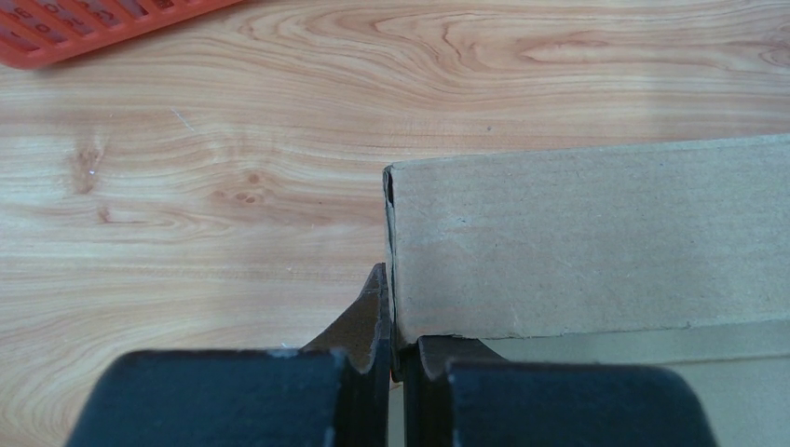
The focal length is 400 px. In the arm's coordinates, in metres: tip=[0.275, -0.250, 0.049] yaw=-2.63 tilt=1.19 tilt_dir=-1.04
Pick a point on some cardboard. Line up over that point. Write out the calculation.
Cardboard: pixel (623, 237)
Where the gripper would land: (398, 274)
Gap right in the picture ≈ 0.054 m
Gap up in the picture ≈ -0.002 m
Picture right, in the arm's axes = (cos(yaw), sin(yaw)) = (cos(-2.63), sin(-2.63)) = (-0.872, -0.490)
Picture up, in the arm's axes = (-sin(yaw), cos(yaw)) = (0.490, -0.872)
Move = gap right * picture right + gap up * picture up = 0.054 * (-0.872, -0.490) + (-0.002) * (0.490, -0.872) = (-0.048, -0.025) m
Goal = tip + move = (0.275, -0.250) + (-0.048, -0.025) = (0.227, -0.275) m
Length of the move = sqrt((-0.048)^2 + (-0.025)^2) = 0.054 m
Already lined up (within 0.02 m)? 0.054 >= 0.02, so no
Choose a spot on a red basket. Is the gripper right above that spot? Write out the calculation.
Red basket: pixel (53, 30)
Where the gripper would land: (398, 274)
Gap right in the picture ≈ -0.173 m
Gap up in the picture ≈ 0.123 m
Picture right, in the arm's axes = (cos(yaw), sin(yaw)) = (cos(-2.63), sin(-2.63)) = (-0.872, -0.490)
Picture up, in the arm's axes = (-sin(yaw), cos(yaw)) = (0.490, -0.872)
Move = gap right * picture right + gap up * picture up = -0.173 * (-0.872, -0.490) + 0.123 * (0.490, -0.872) = (0.211, -0.022) m
Goal = tip + move = (0.275, -0.250) + (0.211, -0.022) = (0.486, -0.272) m
Length of the move = sqrt(0.211^2 + (-0.022)^2) = 0.212 m
Lined up (within 0.02 m)? 0.212 >= 0.02, so no
